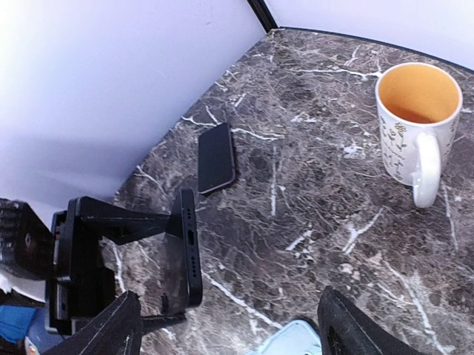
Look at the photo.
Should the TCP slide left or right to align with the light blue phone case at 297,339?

Right, as far as I can tell.

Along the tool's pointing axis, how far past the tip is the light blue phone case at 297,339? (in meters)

About 0.075 meters.

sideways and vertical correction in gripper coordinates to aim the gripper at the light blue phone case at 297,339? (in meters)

Shift 0.075 meters to the right and 0.179 meters down.

